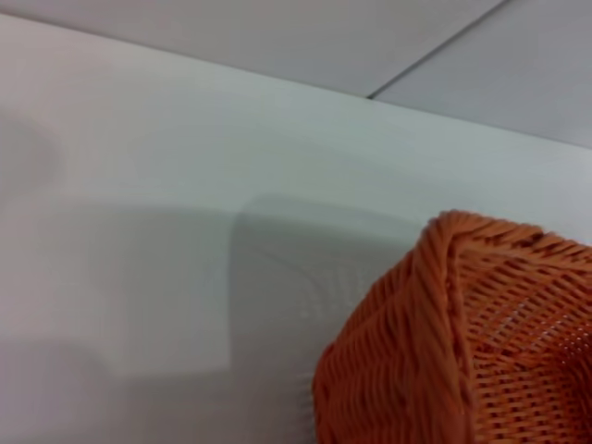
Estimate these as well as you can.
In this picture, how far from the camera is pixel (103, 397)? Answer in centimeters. 20.9
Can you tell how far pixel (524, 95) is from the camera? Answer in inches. 15.8
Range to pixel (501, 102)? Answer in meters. 0.404
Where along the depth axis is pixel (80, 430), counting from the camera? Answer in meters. 0.201
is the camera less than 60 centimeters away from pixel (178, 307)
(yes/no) yes
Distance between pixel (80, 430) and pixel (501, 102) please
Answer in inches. 13.5
